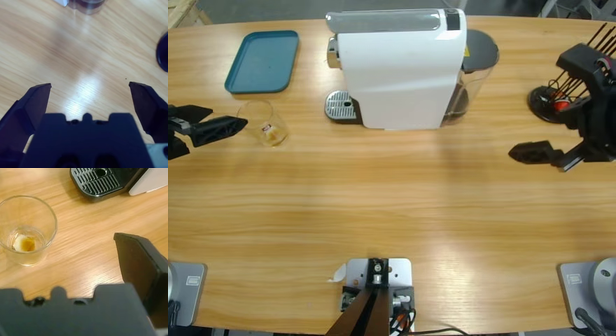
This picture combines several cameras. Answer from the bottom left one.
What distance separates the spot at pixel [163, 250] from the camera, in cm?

31.7 centimetres

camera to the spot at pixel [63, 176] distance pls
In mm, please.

299 millimetres

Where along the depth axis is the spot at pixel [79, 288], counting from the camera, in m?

0.251 metres

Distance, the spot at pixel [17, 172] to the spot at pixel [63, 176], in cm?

8.3 centimetres

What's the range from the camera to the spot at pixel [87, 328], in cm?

4.6 centimetres

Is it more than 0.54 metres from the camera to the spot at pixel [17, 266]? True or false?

false

